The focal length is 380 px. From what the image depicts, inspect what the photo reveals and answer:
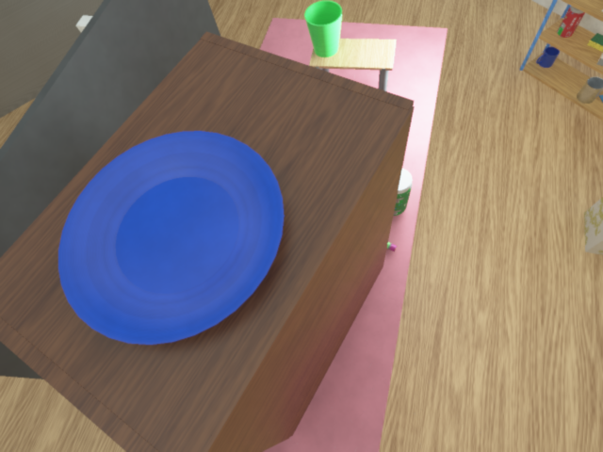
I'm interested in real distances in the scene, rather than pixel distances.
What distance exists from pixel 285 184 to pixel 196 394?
0.205m

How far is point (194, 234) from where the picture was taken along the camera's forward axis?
0.363 meters

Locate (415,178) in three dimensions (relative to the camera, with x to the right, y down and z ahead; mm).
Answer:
(288, -120, 948)

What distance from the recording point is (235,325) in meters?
0.325

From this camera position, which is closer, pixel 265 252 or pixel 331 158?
pixel 265 252

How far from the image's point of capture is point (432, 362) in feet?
5.261

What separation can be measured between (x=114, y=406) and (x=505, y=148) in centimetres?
216.2

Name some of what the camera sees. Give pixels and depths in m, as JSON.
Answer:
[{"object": "plate", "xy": [171, 237], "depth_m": 0.365}, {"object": "cup", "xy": [324, 33], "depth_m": 0.858}]

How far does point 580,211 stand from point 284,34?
159.7 cm

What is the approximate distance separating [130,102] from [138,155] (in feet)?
2.471

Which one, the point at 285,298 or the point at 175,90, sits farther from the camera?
the point at 175,90

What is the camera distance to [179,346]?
323 mm

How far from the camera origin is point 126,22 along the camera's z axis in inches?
38.22

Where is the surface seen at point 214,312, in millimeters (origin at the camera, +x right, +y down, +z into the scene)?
(-73, 72, 314)

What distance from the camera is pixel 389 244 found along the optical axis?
0.868 m

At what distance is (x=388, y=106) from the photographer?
1.323 ft

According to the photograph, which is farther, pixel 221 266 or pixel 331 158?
pixel 331 158

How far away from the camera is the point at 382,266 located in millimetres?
858
